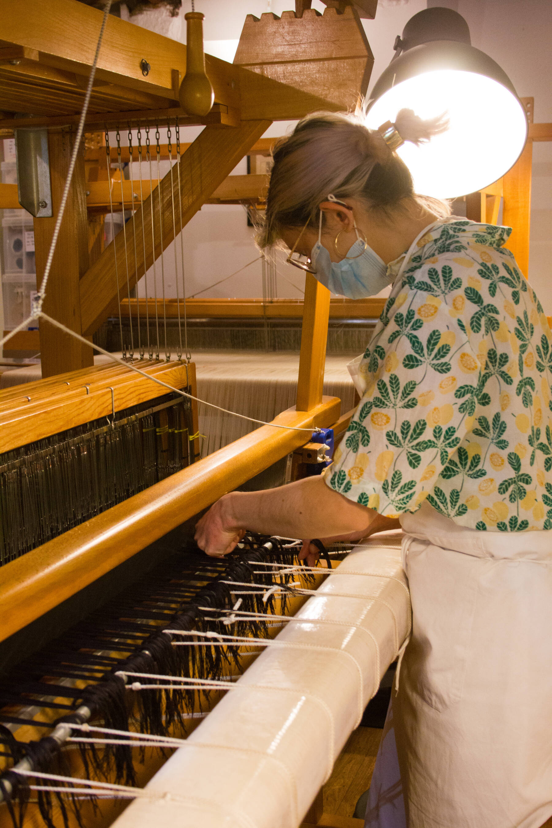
(1) 3.4 m — is the eyeglasses near 298,261 closer than that to the camera? Answer in JSON.
Solution: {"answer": true}
(2) depth from camera for the blue surgical mask near 351,269
(in metres) Round it. Answer in JSON.
Solution: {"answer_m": 1.8}
(3) Quick sanity check: the wooden beam near 252,308 more than 2 m out from the camera? Answer in JSON.
Solution: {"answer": true}
(4) In this picture, how far from the camera is the wooden post near 64,262? (in metres) Round it. Answer in JSON.
Solution: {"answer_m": 2.4}
(5) Pixel 493,102 is how far from the wooden post near 64,262? (in metres) Round it. Answer in JSON.
Solution: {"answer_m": 1.0}
(6) From where this photo was taken, how far away is pixel 26,163? (in metres) Round it. Answer in JSON.
Solution: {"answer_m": 2.3}
(7) How far does pixel 475,322 lie from the point of view of this shot? (in metres) Round it. Answer in JSON.
Solution: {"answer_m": 1.6}
